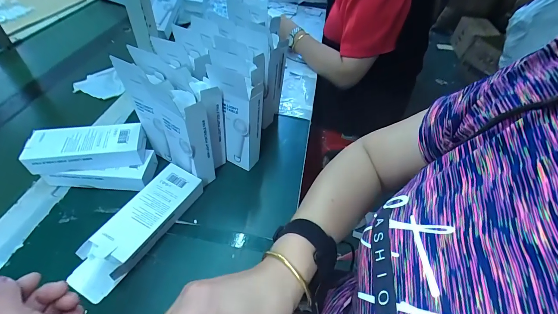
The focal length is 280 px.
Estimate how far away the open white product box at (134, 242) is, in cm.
42.1
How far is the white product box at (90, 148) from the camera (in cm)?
46.1
